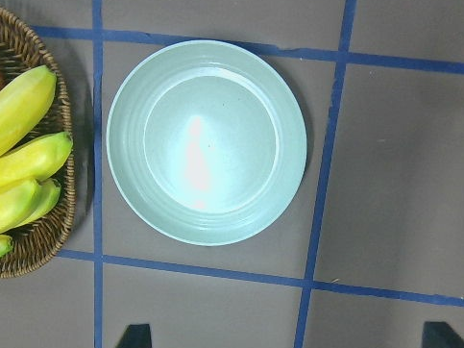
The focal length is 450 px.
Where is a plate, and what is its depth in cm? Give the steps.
Pixel: (206, 130)
Opposite edges: (206, 40), (206, 244)
Size in pixels = 244 - 40 = 204 px
Actual size: about 19.6 cm
Depth = focal length * actual size / size in pixels = 450 * 19.6 / 204 = 43.2 cm
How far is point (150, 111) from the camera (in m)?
0.443
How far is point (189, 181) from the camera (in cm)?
46.3
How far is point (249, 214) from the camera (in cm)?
45.9
